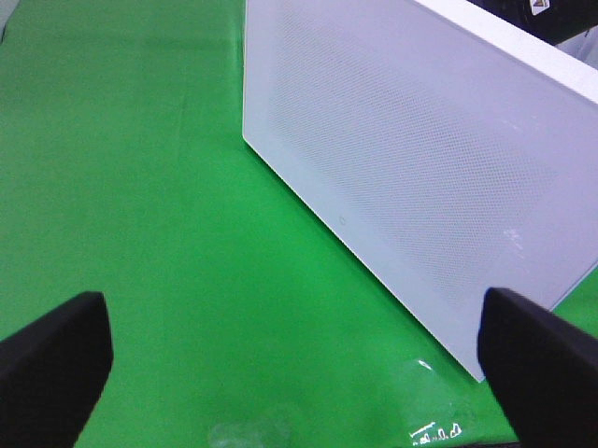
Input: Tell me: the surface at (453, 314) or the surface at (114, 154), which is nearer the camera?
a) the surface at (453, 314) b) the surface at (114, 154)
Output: a
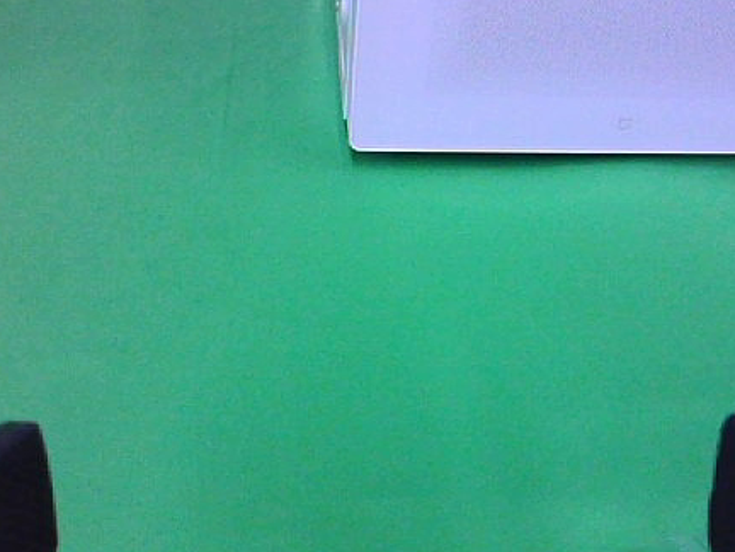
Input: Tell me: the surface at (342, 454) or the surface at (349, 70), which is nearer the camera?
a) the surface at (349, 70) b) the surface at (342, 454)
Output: b
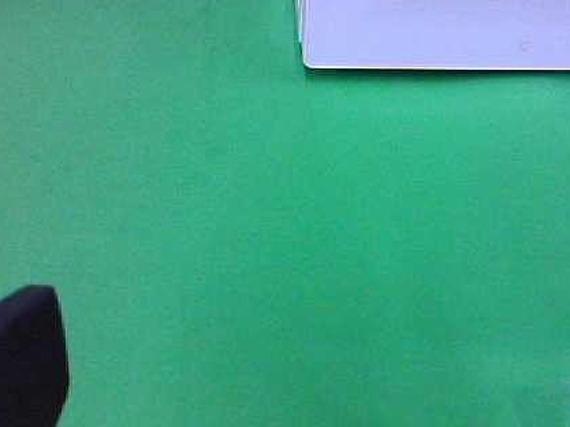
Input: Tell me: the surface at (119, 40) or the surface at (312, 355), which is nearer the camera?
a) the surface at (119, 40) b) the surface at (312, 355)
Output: b
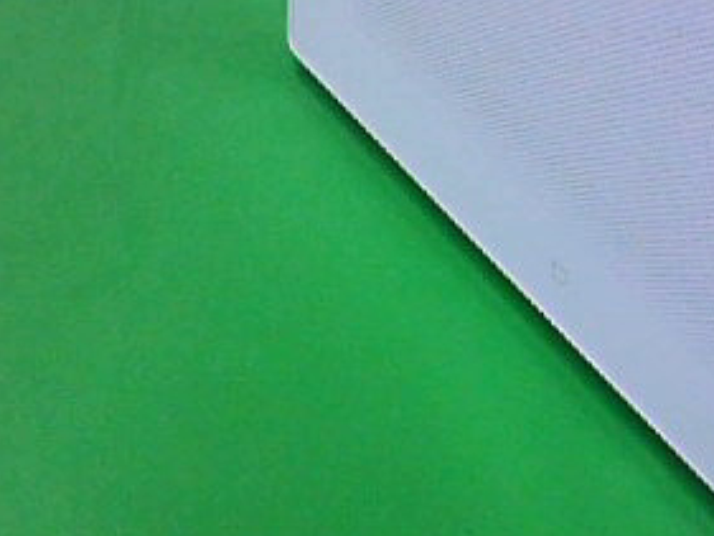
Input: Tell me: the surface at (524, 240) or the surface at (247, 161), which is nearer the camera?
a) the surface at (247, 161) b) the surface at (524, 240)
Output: b
